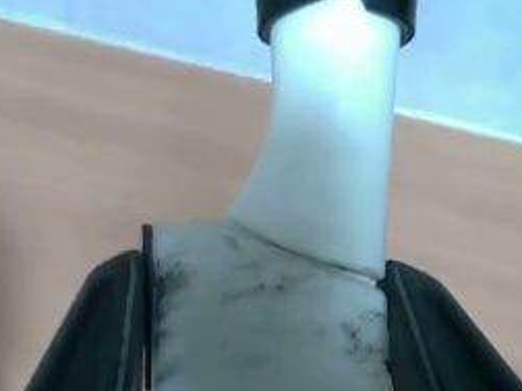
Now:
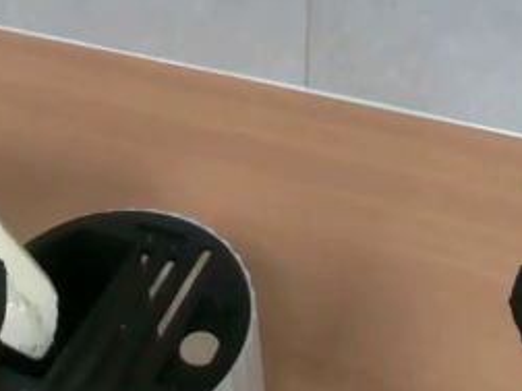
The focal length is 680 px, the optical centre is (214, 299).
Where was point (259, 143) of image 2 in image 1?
[14, 92]
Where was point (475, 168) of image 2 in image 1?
[252, 122]
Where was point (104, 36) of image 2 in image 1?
out of view
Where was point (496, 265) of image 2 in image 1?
hidden
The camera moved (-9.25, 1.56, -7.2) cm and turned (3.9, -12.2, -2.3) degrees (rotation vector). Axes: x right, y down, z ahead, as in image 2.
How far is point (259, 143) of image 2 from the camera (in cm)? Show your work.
Same point in image 1: (14, 92)
Lens distortion: small
Without the rotation = (14, 92) rotated by (-3.9, 12.2, 2.3) degrees = (173, 144)
Parallax in x = 173 − 259 = -86 px
Pixels from centre = 173 − 214 = -41 px
Depth = (focal length × move right − pixels from centre × move ahead) ÷ parallax = (680 × (-9.25) − (-41) × (-7.2)) ÷ (-86) = (-6290 − 295.2) ÷ (-86) = -6585.2 ÷ (-86) = 76.6 cm
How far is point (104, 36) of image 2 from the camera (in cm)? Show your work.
Same point in image 1: out of view, so can't triangulate
Estimated depth ≈ 84.0 cm
